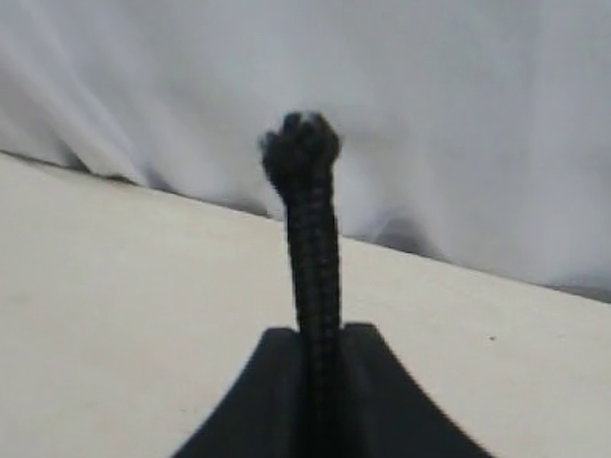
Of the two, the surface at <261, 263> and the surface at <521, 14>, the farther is the surface at <261, 263>.
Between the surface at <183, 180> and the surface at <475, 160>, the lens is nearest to the surface at <475, 160>.
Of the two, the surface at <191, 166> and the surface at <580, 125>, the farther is the surface at <191, 166>.
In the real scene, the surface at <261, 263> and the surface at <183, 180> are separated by 10.1 cm, point to point.
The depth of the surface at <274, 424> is 9.1 cm.
